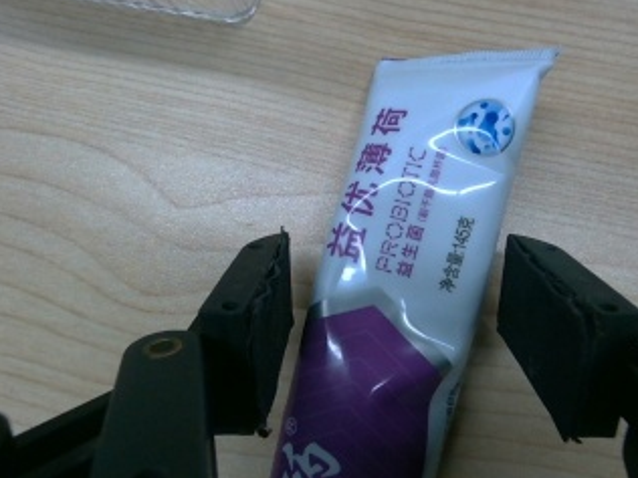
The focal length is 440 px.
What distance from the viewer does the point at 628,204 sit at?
0.106m

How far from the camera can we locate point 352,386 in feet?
0.290

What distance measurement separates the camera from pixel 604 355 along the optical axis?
61mm

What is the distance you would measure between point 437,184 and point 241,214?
0.054m

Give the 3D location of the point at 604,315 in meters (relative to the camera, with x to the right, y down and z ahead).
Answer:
(0.041, 0.011, 0.060)

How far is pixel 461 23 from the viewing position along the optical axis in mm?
119

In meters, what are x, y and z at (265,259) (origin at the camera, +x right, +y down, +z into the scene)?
(-0.010, 0.004, 0.084)

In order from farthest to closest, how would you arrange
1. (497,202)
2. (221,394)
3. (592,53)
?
(592,53), (497,202), (221,394)

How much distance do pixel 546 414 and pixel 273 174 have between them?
93 millimetres

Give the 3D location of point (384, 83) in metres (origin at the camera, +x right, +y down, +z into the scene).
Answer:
(0.017, -0.039, 0.108)

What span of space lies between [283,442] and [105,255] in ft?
0.235

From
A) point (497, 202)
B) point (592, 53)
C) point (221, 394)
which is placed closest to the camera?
point (221, 394)

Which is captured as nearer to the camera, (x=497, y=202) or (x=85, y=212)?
(x=497, y=202)

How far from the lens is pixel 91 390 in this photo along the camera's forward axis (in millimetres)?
121

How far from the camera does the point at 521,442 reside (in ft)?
0.337

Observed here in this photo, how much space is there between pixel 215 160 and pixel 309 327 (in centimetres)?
5.7

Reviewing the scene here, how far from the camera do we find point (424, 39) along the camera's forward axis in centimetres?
12.0

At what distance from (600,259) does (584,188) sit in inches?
0.74

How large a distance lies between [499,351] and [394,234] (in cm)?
4.2

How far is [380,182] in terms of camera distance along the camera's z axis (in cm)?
9.7

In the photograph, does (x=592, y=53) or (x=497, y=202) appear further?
(x=592, y=53)

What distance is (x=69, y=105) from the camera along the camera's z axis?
133 millimetres

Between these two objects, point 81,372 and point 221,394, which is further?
point 81,372
